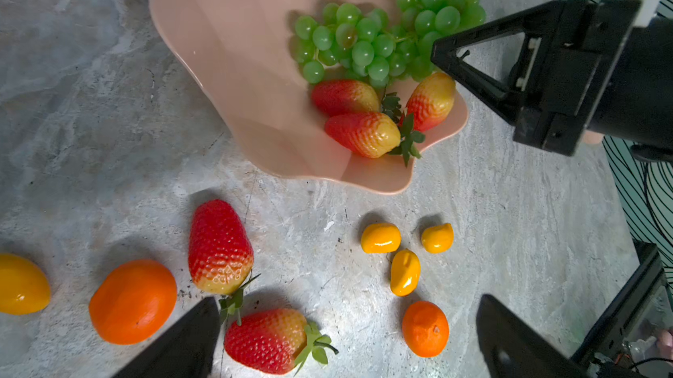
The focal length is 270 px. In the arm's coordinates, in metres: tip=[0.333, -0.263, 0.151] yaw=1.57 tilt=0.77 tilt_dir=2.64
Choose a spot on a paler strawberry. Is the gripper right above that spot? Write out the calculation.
Paler strawberry: at (431, 102)
Going straight down, the gripper lands at: (276, 250)
Offset right in the image ≈ 0.100 m
Offset up in the image ≈ 0.106 m
Image right, in the arm's axes = (cos(yaw), sin(yaw)) = (cos(1.57), sin(1.57)) = (0.001, 1.000)
Image up, in the arm's axes = (-sin(yaw), cos(yaw)) = (-1.000, 0.001)
Move = offset right × image right + offset up × image up = 0.100 × (0.001, 1.000) + 0.106 × (-1.000, 0.001) = (-0.106, 0.100) m
New position = tip + move = (0.333, -0.263) + (-0.106, 0.100) = (0.227, -0.163) m
Distance to move = √((-0.106)² + 0.100²) = 0.146 m
Lined up (within 0.02 m)? 0.146 ≥ 0.02, so no
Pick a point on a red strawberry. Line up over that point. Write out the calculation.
Red strawberry: at (337, 96)
Going straight down, the gripper lands at: (276, 250)
Offset right in the image ≈ 0.040 m
Offset up in the image ≈ 0.119 m
Image right, in the arm's axes = (cos(yaw), sin(yaw)) = (cos(1.57), sin(1.57)) = (0.001, 1.000)
Image up, in the arm's axes = (-sin(yaw), cos(yaw)) = (-1.000, 0.001)
Move = offset right × image right + offset up × image up = 0.040 × (0.001, 1.000) + 0.119 × (-1.000, 0.001) = (-0.119, 0.040) m
New position = tip + move = (0.333, -0.263) + (-0.119, 0.040) = (0.214, -0.223) m
Distance to move = √((-0.119)² + 0.040²) = 0.126 m
Lined up before the move (within 0.02 m)? 0.126 ≥ 0.02, so no
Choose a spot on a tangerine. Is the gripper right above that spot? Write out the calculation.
Tangerine: at (133, 300)
Going straight down, the gripper lands at: (276, 250)
Offset right in the image ≈ -0.086 m
Offset up in the image ≈ -0.017 m
Image right, in the arm's axes = (cos(yaw), sin(yaw)) = (cos(1.57), sin(1.57)) = (0.001, 1.000)
Image up, in the arm's axes = (-sin(yaw), cos(yaw)) = (-1.000, 0.001)
Move = offset right × image right + offset up × image up = -0.086 × (0.001, 1.000) + (-0.017) × (-1.000, 0.001) = (0.017, -0.086) m
New position = tip + move = (0.333, -0.263) + (0.017, -0.086) = (0.350, -0.349) m
Distance to move = √(0.017² + (-0.086)²) = 0.088 m
Lined up (within 0.02 m)? 0.088 ≥ 0.02, so no
